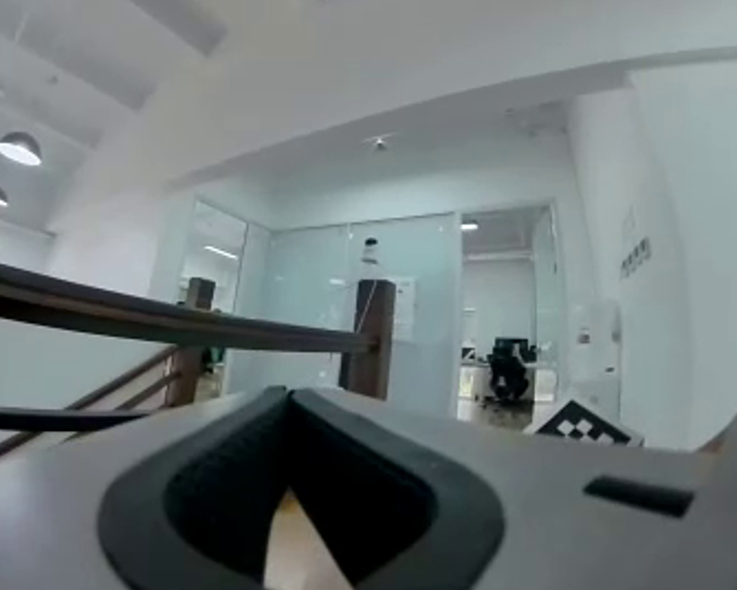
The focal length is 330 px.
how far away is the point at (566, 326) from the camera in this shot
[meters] 3.038
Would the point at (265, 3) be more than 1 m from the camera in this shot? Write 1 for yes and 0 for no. 1
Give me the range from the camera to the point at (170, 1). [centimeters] 195.1
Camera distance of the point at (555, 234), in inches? 123.4
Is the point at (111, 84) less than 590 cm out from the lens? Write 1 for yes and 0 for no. 1
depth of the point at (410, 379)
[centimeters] 354.3
